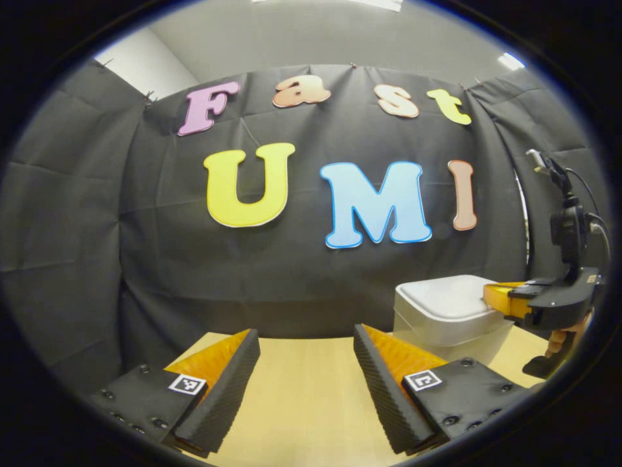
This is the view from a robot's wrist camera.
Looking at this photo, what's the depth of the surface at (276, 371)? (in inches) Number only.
18.8

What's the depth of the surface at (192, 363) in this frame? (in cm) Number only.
8.2

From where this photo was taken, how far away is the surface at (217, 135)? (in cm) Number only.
75.5

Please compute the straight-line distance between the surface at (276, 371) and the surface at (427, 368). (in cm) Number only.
58.0

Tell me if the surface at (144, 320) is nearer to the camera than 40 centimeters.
Nope.

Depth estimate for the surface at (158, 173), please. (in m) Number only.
0.735

